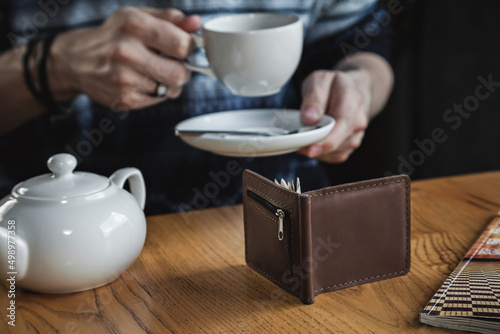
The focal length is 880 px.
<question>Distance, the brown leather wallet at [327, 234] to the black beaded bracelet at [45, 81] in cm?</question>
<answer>~40.9 cm</answer>
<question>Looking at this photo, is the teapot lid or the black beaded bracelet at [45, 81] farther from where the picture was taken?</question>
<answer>the black beaded bracelet</answer>
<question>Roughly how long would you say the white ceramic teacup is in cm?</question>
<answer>~11.0 cm</answer>
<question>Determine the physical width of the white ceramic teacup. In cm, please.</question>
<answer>~7.6 cm</answer>
